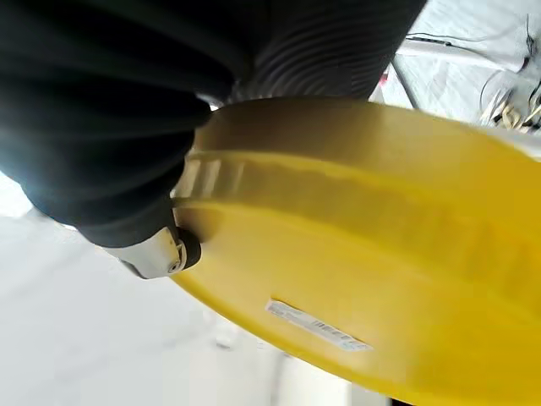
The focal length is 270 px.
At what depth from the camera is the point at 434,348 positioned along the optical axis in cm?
13.0

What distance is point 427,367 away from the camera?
15.1 cm

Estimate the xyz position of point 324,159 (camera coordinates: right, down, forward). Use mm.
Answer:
(17, -14, 66)

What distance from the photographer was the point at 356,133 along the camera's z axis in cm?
6.6

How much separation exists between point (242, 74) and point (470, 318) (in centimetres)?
10.6

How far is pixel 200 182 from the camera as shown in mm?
80

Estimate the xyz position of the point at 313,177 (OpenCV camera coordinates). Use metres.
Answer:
(0.014, -0.010, 0.067)

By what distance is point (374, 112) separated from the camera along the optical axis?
0.215 ft

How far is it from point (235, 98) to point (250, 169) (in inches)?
1.07

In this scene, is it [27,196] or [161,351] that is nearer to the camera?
[27,196]

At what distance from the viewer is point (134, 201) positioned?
2.43 inches

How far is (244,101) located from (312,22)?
0.091ft

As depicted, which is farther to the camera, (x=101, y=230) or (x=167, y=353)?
(x=167, y=353)

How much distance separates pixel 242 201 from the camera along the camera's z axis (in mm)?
74

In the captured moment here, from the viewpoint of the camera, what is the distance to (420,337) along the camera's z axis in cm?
12.6
